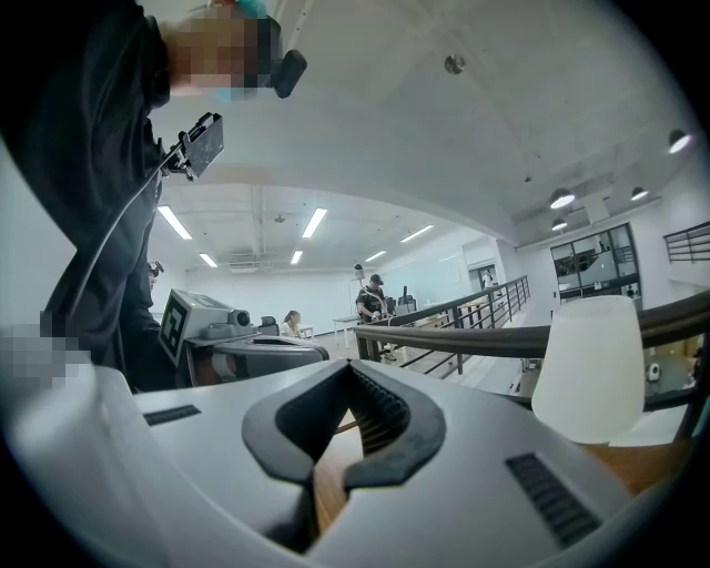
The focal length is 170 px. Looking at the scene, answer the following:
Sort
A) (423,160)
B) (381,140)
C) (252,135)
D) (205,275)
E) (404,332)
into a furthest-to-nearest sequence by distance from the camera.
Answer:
(205,275), (423,160), (381,140), (252,135), (404,332)

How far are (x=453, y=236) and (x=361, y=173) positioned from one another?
4.51 meters

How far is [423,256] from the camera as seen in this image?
5.36 m

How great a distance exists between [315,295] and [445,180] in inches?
202.73

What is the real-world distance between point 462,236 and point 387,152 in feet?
13.58

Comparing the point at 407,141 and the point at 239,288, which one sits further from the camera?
the point at 239,288

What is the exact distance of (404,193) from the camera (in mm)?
1579

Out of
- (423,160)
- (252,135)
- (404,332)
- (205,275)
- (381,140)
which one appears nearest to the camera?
(404,332)

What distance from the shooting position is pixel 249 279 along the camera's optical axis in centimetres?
521.7

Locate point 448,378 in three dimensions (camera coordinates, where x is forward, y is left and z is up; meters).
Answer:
(1.667, -1.137, -1.187)

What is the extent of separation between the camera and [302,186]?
129.8cm

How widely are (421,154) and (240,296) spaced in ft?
20.19

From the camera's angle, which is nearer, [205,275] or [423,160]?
[423,160]

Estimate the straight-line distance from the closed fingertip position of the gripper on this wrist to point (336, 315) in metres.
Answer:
6.13

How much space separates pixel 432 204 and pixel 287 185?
64.44 inches

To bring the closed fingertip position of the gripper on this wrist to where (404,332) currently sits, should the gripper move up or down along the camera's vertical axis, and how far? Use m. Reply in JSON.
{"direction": "down", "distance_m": 0.187}

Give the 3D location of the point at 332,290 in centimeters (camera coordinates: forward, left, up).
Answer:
(617.2, 78.7, -39.6)

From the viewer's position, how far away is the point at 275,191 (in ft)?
9.77

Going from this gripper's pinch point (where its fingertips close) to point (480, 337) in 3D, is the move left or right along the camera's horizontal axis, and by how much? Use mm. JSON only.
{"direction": "right", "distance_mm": 395}

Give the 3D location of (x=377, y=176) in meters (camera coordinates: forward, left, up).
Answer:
(1.446, -0.233, 0.981)

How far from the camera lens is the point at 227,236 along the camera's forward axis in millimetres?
4033

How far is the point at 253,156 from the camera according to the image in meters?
0.93

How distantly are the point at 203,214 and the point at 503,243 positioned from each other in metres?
7.75

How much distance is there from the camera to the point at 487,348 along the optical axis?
398 millimetres

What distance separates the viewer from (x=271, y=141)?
1.00m

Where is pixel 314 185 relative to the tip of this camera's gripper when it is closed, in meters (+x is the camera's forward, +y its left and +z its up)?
(1.204, 0.327, 0.858)
